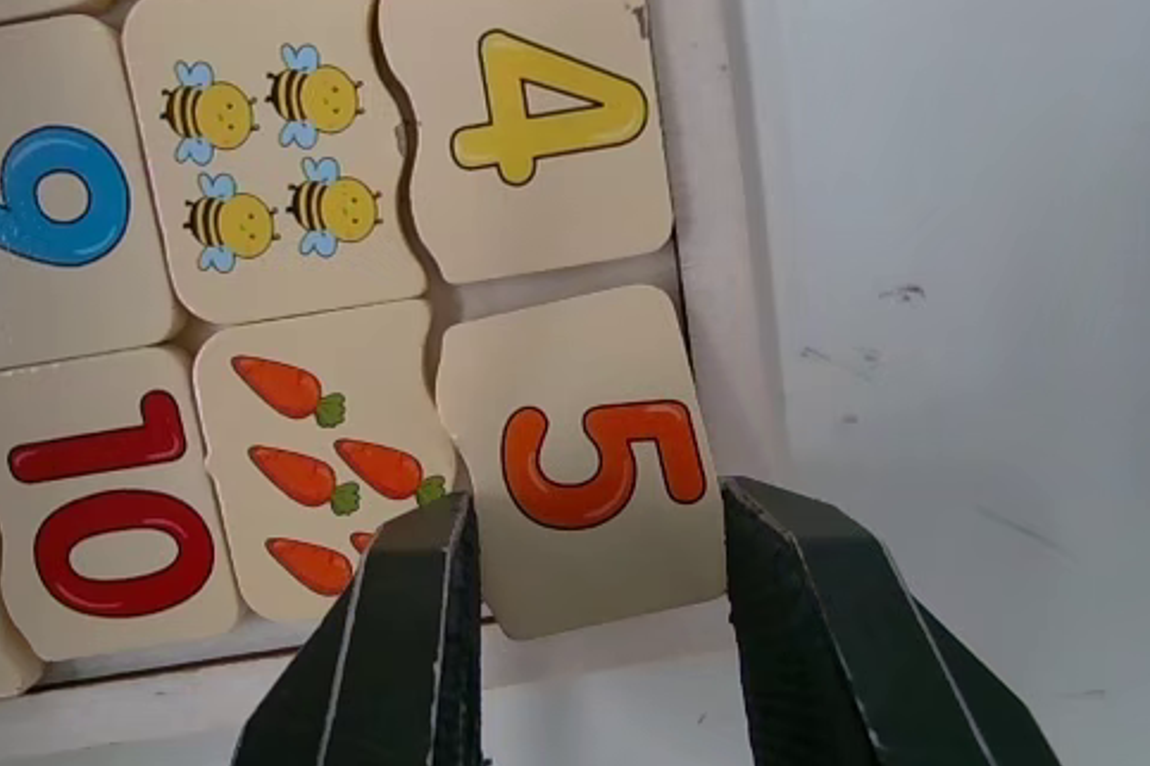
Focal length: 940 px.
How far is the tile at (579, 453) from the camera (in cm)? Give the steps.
Actual span ~ 3.5 cm
Edge pixels: (545, 307), (618, 617)
Apparent span = sqrt((618 - 545)**2 + (617 - 307)**2) = 318 px
Depth = focal length * actual span / apparent span = 940 * 3.5 / 318 = 10.3 cm
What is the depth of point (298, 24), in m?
0.099
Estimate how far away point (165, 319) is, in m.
0.107
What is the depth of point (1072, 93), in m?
0.103
